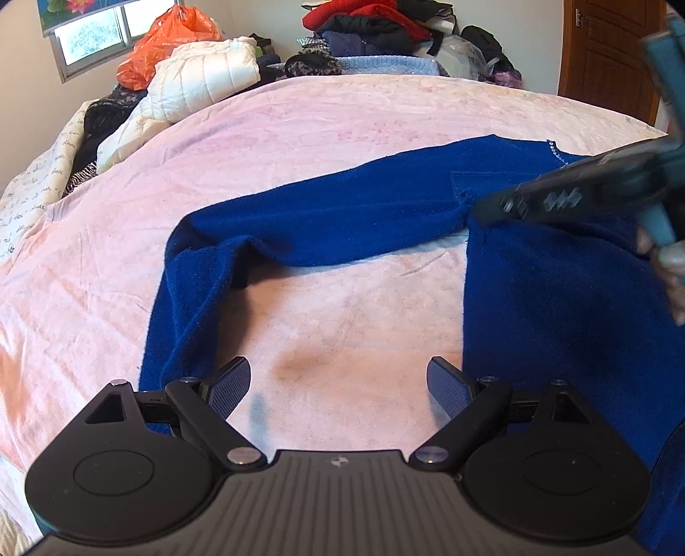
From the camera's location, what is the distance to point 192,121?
54.4 cm

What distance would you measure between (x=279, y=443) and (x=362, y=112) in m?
0.45

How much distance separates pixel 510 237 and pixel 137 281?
0.989 feet

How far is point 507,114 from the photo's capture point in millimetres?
415

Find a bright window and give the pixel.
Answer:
(92, 31)

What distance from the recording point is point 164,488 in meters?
0.04

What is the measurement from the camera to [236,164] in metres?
0.35

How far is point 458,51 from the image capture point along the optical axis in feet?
4.52

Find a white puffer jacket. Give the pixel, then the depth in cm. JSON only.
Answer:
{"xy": [205, 77], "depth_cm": 57.8}

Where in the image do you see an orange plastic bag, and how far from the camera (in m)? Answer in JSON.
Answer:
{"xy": [171, 38], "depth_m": 0.680}

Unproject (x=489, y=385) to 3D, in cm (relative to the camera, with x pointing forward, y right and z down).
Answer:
(9.0, 4.8, 3.2)

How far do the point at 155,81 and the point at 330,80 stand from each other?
0.45 meters

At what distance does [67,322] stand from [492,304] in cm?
34.1

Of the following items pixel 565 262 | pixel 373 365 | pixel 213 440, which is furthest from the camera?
pixel 565 262

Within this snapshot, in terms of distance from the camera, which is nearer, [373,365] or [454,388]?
[454,388]

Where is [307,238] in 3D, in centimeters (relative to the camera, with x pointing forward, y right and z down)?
(23.3, -2.3, -3.4)

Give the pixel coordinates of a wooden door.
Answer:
(607, 51)

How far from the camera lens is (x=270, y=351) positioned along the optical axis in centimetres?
18.2

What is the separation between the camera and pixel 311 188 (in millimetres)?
269

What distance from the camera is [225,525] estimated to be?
3.9 centimetres

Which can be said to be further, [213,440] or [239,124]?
[239,124]
